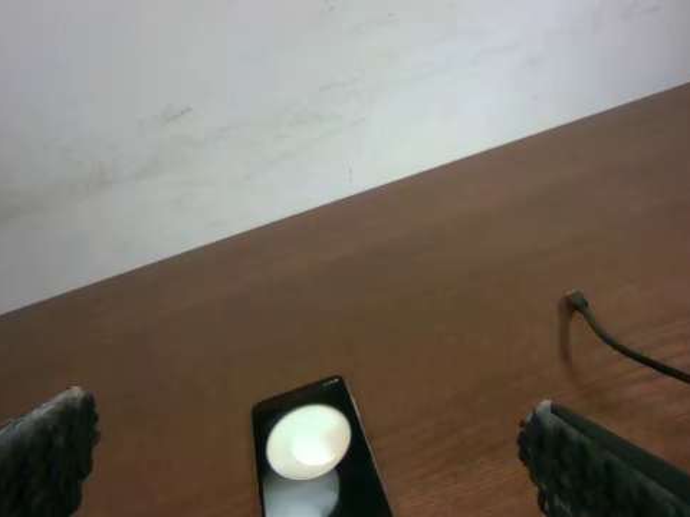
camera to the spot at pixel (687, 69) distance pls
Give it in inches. 26.1 inches.
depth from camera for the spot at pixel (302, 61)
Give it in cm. 55.4 centimeters.
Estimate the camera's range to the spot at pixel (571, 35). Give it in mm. 608 millimeters.
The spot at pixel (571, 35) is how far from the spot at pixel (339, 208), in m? 0.369 meters.
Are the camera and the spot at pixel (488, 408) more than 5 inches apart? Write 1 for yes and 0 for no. 1
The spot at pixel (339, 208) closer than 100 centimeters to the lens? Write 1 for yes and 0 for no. 1
